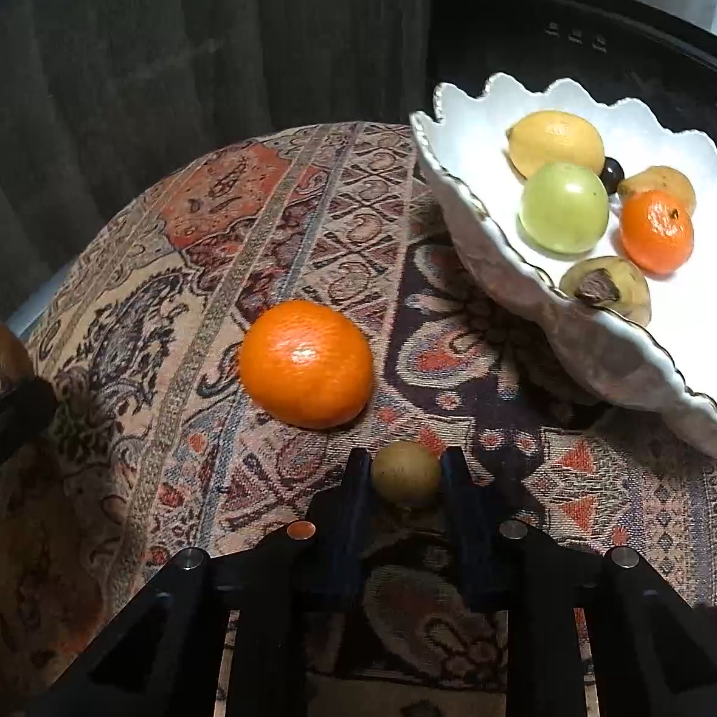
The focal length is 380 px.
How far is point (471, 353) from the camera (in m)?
0.156
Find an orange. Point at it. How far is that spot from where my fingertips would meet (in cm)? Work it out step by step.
Where the fingertips would meet: pixel (407, 464), depth ≈ 12.9 cm
Orange: pixel (304, 363), depth ≈ 10.7 cm
Ahead = object depth - fingertip depth = 10.7 - 12.9 = -2.2 cm
Right of the fingertips ≈ -3.0 cm
Down from the fingertips ≈ -3.5 cm
Total distance = √(ahead² + right² + down²) = √((-2.2)² + (-3.0)² + (-3.5)²) = 5.1 cm
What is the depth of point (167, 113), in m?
0.256
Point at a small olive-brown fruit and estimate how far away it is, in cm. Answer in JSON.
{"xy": [407, 479], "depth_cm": 10.8}
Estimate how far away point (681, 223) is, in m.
0.150
